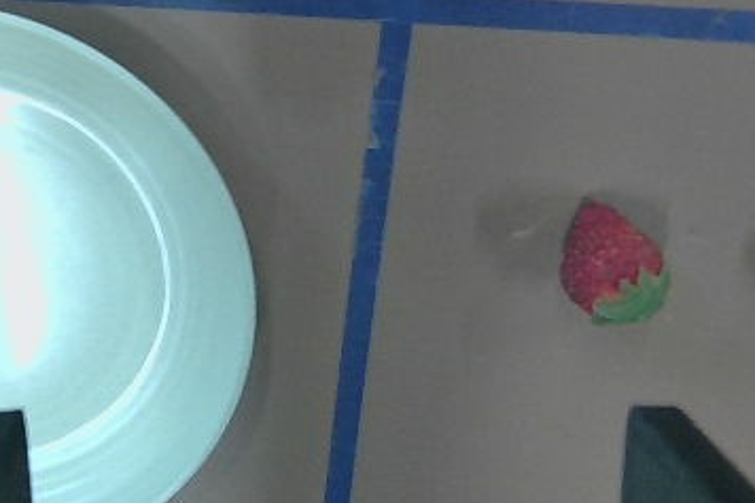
Operator: how much do we shift the wrist sideways to center the fingers on the strawberry at [613, 274]
Give it in cm.
Robot: right 9.7
Operator: Moving forward 28 cm along where it's aimed, does the hand stay short of the strawberry at [613, 274]?
Robot: Nope.
